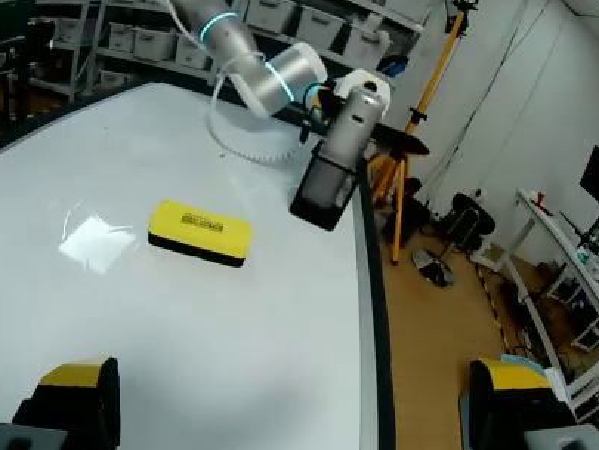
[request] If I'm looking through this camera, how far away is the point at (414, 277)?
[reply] 1911mm
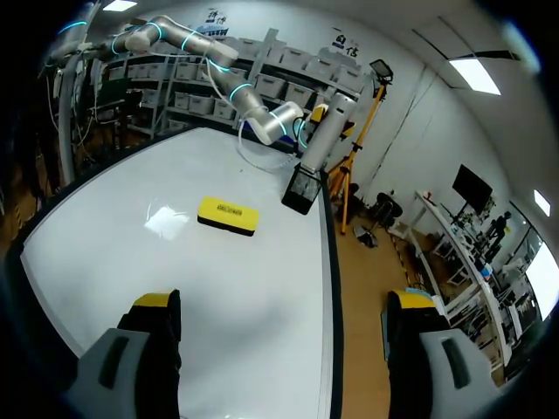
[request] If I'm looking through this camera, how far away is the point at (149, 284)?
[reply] 185mm
